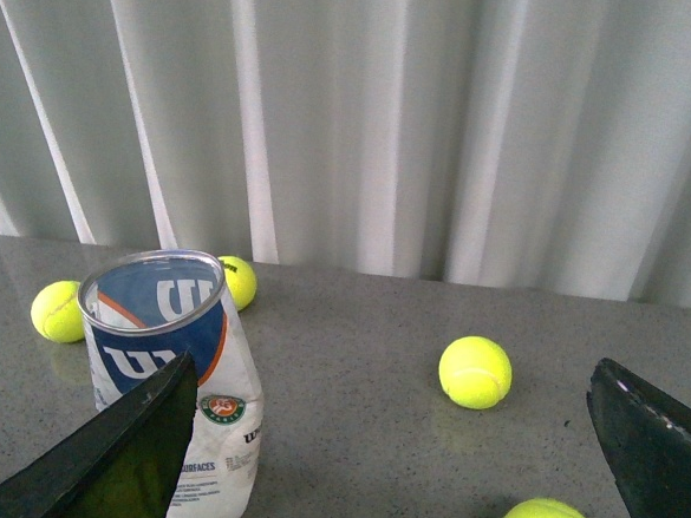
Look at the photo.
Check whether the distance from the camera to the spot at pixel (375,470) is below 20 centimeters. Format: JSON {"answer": false}
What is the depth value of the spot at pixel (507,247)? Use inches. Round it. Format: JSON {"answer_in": 24}
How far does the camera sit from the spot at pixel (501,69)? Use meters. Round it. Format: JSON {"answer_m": 0.50}
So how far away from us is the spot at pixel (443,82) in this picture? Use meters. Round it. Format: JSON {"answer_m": 0.53}
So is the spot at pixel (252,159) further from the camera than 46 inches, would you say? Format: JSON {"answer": false}
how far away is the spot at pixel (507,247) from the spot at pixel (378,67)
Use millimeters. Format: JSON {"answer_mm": 281}
